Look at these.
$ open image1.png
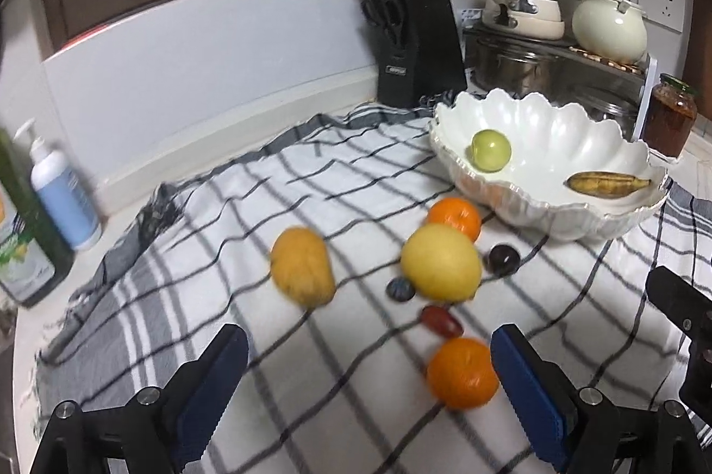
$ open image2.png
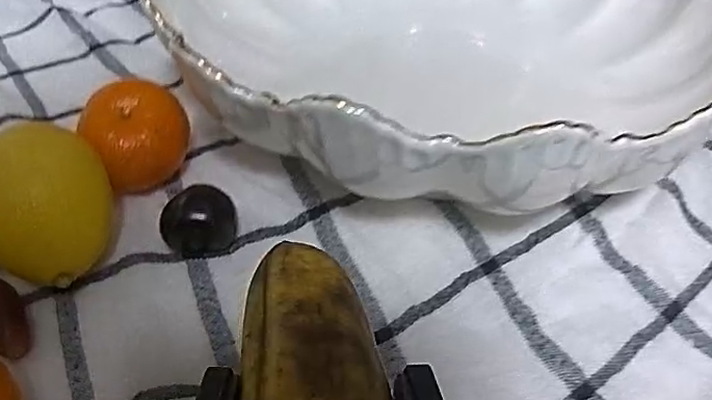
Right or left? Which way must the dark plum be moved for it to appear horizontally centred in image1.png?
left
